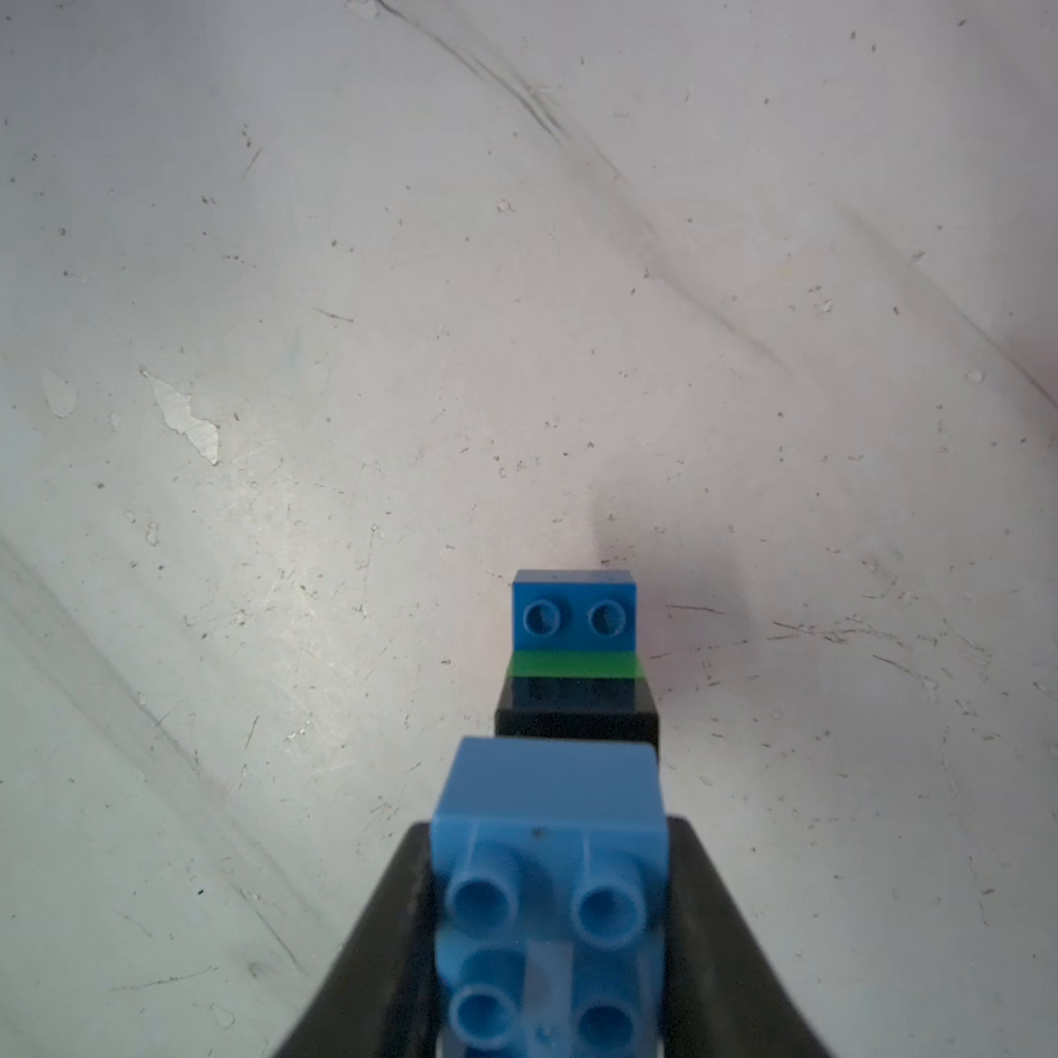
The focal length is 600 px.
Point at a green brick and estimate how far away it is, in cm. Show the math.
Pixel: (531, 663)
Opposite edges: (510, 664), (640, 664)
Apparent size = 640 − 510 = 130 px
Physical size ≈ 3.1 cm
Depth = focal length × physical size ÷ apparent size = 600 × 3.1 ÷ 130 = 14.3 cm
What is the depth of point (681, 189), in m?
0.197
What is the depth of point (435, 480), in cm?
20.8
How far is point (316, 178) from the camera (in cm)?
20.3
